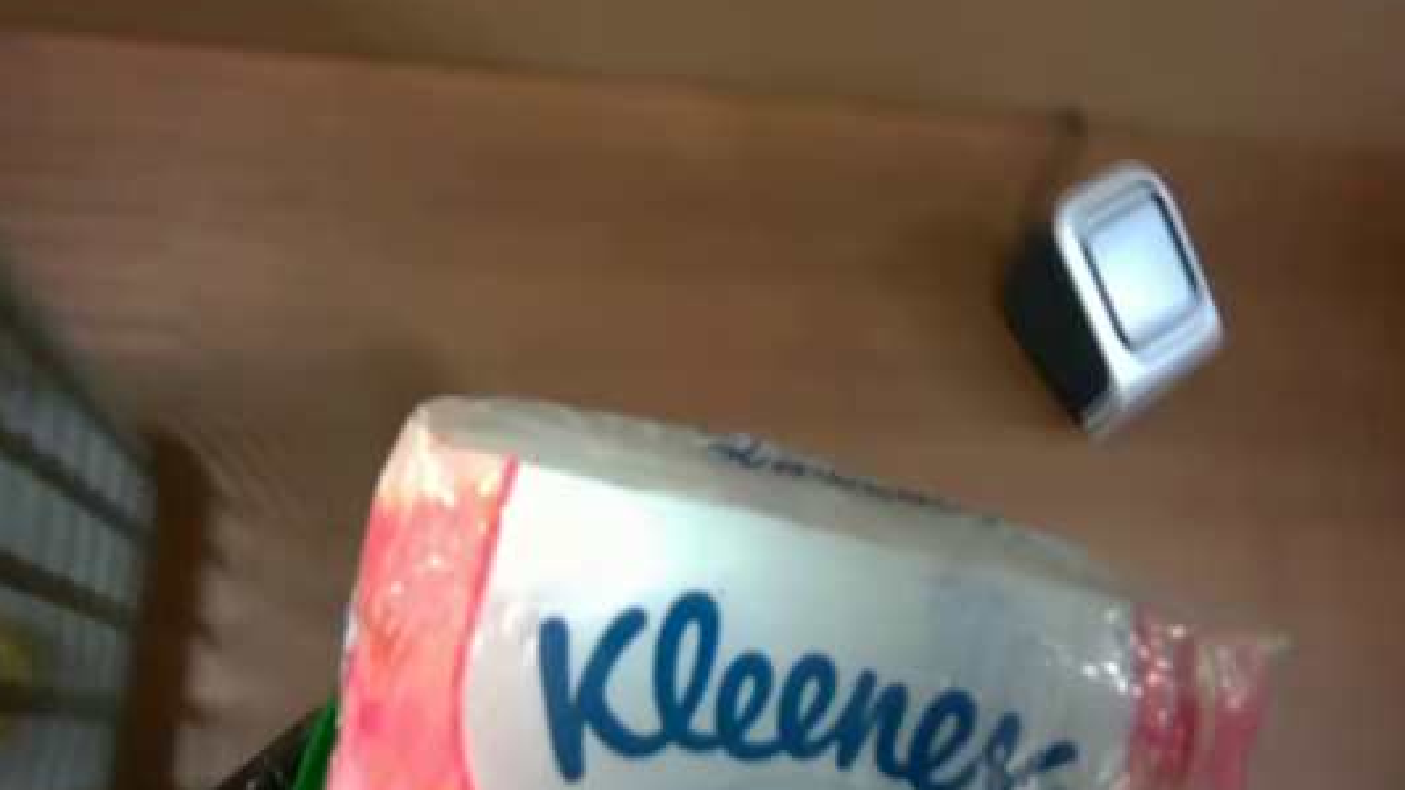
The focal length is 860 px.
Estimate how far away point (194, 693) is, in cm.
39.5
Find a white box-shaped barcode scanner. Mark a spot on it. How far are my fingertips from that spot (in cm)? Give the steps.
Where the fingertips would meet: at (658, 748), depth ≈ 9.5 cm
White box-shaped barcode scanner: at (1107, 294), depth ≈ 46.5 cm
Ahead = object depth − fingertip depth = 46.5 − 9.5 = 37.0 cm
Right of the fingertips ≈ 24.1 cm
Down from the fingertips ≈ -11.6 cm
Total distance = √(ahead² + right² + down²) = √(37.0² + 24.1² + (-11.6)²) = 45.7 cm
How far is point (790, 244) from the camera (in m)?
0.531
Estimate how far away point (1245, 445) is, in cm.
53.9
